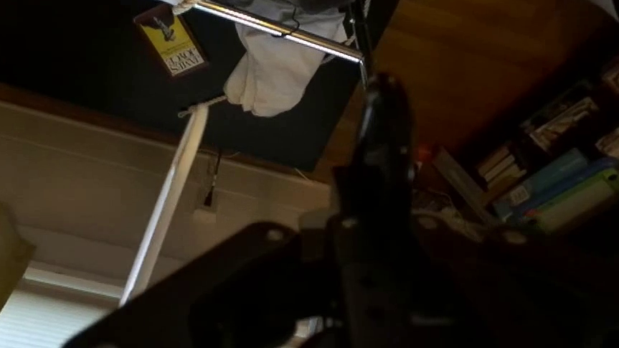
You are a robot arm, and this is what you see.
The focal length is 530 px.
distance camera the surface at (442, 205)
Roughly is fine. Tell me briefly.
Maybe 2.2 m.

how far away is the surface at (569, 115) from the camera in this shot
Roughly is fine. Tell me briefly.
It's roughly 1.9 m from the lens.

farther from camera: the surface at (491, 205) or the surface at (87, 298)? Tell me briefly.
The surface at (491, 205) is more distant.

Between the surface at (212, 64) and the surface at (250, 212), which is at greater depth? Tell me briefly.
The surface at (250, 212) is the more distant one.

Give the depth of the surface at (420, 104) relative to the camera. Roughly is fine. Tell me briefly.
About 2.0 m from the camera.

